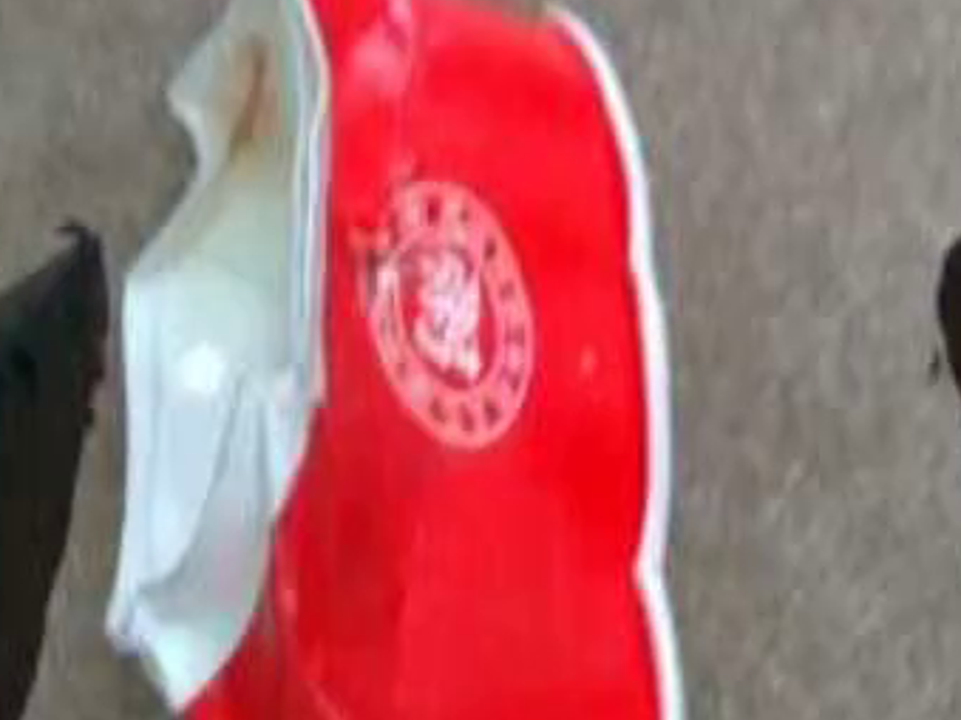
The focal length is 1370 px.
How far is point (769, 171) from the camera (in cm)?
32.7
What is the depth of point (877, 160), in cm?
33.7
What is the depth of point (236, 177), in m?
0.265
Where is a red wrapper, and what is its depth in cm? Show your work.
Location: (386, 321)
Endpoints: (131, 435), (669, 459)
Span in pixels = √((669 - 131)² + (459 - 435)²) = 539 px
True span ≈ 10.1 cm
Distance = focal length · true span / span in pixels = 1370 · 10.1 / 539 = 25.7 cm
